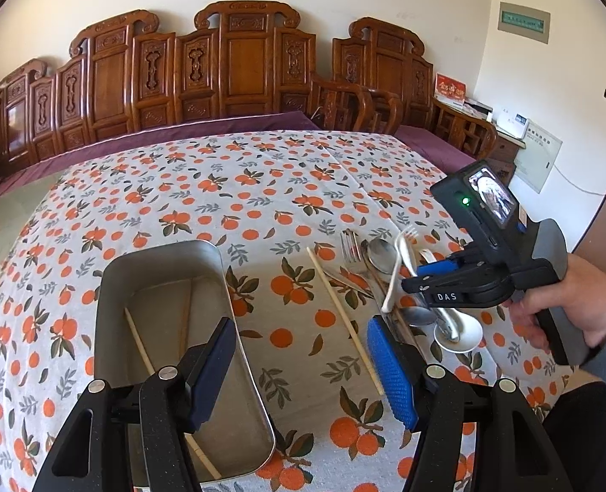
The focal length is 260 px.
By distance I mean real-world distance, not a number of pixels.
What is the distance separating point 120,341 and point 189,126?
42.44 inches

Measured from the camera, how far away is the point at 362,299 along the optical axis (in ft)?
0.910

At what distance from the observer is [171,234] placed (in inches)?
12.76

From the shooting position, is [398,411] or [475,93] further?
[475,93]

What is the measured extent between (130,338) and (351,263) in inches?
10.42

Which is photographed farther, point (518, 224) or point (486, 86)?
point (486, 86)

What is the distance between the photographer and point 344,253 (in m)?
0.329

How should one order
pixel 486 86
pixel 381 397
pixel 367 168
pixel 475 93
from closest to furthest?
pixel 381 397
pixel 367 168
pixel 486 86
pixel 475 93

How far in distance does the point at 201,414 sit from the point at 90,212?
45.6 centimetres

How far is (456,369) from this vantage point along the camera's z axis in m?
0.216

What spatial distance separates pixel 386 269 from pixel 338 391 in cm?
16.7

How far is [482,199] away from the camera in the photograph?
0.155m

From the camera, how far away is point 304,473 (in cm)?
14.3

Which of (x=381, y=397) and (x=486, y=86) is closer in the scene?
(x=381, y=397)

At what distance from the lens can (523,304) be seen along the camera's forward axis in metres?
0.141

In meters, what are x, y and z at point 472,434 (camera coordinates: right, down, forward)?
(0.163, 0.179, 0.160)

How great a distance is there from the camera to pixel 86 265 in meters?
0.263

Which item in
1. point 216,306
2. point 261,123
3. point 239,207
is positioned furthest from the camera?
point 261,123

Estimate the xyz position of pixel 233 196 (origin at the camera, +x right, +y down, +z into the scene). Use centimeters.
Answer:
(-11.0, -7.8, 40.1)

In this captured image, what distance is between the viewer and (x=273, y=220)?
36.5 cm

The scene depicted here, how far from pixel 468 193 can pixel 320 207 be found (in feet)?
0.859

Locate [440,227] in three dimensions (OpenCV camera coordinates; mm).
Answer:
(236, -32, 403)

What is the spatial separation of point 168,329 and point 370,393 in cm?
19.8
